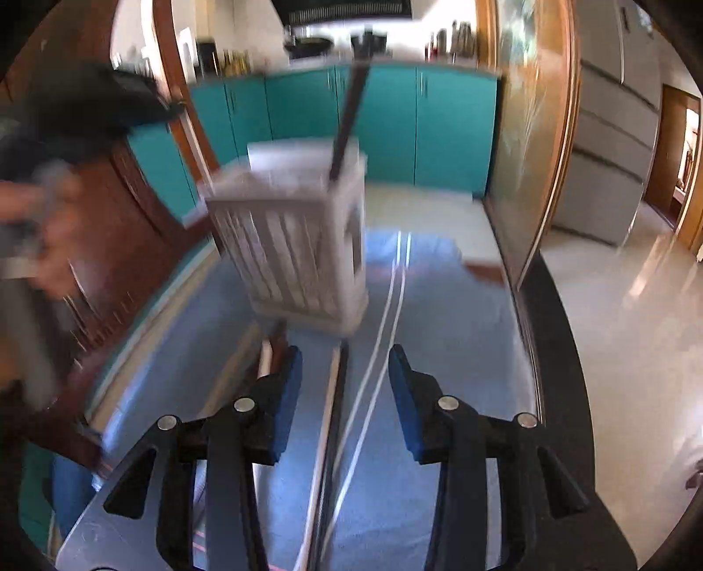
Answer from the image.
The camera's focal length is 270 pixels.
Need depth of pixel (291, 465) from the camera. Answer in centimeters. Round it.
Pixel (291, 465) sits about 18 cm away.
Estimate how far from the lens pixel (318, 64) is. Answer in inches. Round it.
Estimated at 43 in.
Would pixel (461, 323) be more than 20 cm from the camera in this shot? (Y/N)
Y.
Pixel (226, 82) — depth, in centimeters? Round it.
It's 91 cm away.
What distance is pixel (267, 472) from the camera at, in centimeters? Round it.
Somewhere near 17 cm.
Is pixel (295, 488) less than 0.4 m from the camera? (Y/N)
Y.
